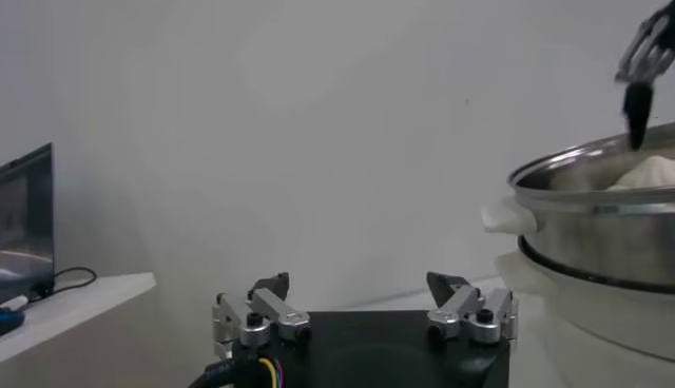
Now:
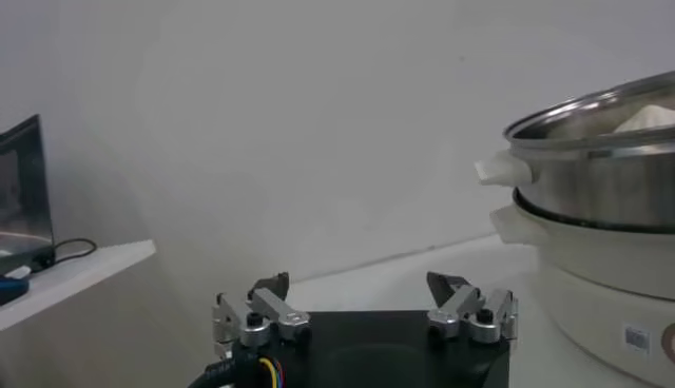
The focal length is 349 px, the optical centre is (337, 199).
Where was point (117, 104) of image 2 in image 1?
[128, 134]
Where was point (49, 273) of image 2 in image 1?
[46, 304]
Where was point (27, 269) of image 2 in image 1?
[25, 299]
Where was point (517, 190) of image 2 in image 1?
[522, 237]
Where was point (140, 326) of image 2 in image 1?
[134, 357]
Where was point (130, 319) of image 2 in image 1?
[124, 350]
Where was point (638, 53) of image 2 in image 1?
hidden
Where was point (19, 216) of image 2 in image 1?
[22, 240]
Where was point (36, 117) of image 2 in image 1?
[49, 145]
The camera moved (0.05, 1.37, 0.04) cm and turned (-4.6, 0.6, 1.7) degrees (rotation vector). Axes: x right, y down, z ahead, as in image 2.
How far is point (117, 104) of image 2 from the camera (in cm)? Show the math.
Match in image 1: (128, 134)
Lens distortion: small
Without the rotation = (128, 134) rotated by (4.6, -0.6, -1.7) degrees = (117, 110)
Disparity in y = 110 − 104 = 6 px, too small to triangulate
Depth ≈ 71.2 cm
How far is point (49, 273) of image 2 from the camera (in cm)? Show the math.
Match in image 1: (46, 304)
Lens distortion: small
Without the rotation = (46, 304) rotated by (4.6, -0.6, -1.7) degrees = (49, 283)
Disparity in y = 283 − 273 = 10 px
Pixels from centre = 283 − 199 = 84 px
Depth = (focal length × move down − pixels from centre × move ahead) / disparity = (349 × 1.37 − 84 × 0.04) / 10 = (478.13 − 3.36) / 10 = 474.77 / 10 = 47.5 cm
